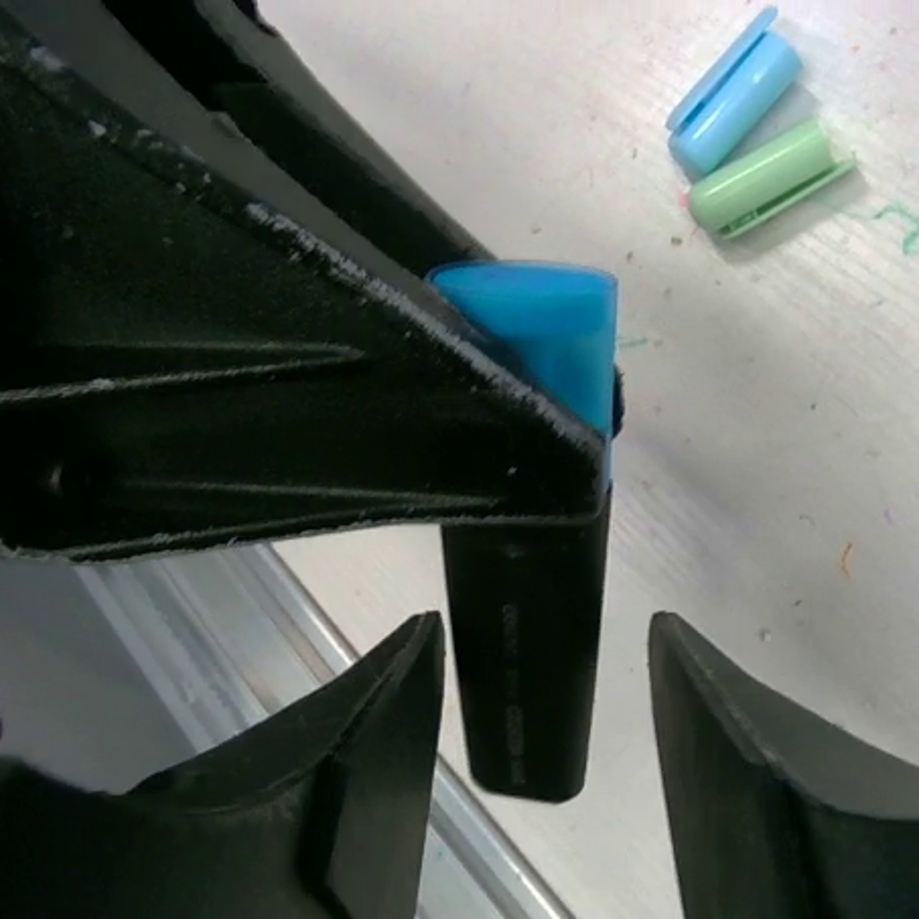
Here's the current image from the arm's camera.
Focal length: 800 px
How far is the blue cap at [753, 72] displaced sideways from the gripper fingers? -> 2.2 inches right
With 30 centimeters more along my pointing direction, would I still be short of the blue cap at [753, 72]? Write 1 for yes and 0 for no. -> 0
